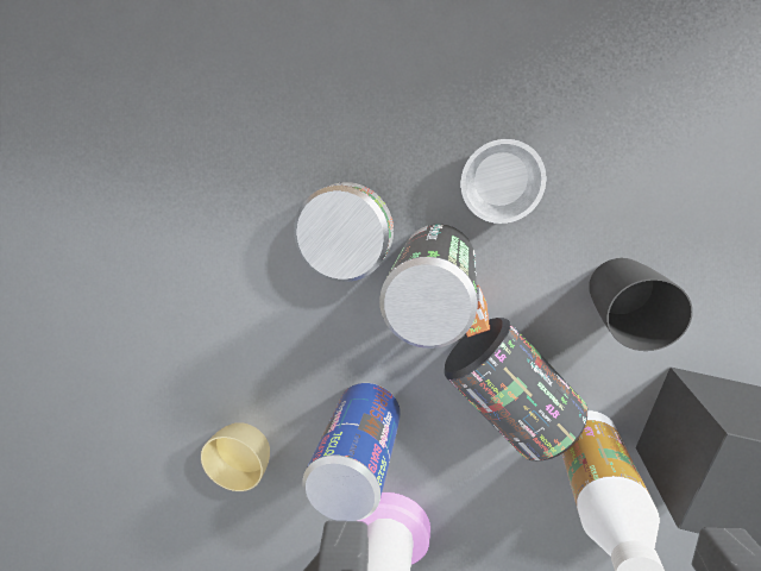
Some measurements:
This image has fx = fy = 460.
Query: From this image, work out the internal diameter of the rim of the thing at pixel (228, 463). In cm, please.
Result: 6.9
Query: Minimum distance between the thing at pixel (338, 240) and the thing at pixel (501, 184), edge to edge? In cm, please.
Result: 6.6
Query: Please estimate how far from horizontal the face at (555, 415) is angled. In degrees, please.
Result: 31
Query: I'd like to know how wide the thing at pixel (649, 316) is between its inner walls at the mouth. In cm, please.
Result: 5.4
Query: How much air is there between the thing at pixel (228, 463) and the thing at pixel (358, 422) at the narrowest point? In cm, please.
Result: 9.5
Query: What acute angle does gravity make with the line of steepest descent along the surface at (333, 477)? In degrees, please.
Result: 90
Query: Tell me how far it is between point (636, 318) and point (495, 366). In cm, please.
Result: 13.0
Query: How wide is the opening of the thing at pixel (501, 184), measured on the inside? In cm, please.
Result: 5.9
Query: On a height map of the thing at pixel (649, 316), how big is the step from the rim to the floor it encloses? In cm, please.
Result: 6.4
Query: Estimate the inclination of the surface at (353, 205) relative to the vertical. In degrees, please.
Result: 90
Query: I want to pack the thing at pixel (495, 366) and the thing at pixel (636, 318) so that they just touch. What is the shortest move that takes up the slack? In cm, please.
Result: 5.8
